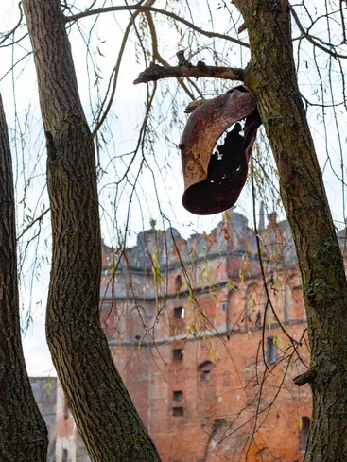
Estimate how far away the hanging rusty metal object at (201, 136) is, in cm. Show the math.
Edges: (234, 87), (205, 215)
True size ≈ 38.5 cm
Apparent size = √((234 − 205)² + (215 − 87)²) = 131 px
Focal length ≈ 700 px
Distance from the camera = focal length × true size / apparent size = 700 × 38.5 / 131 = 205.7 cm
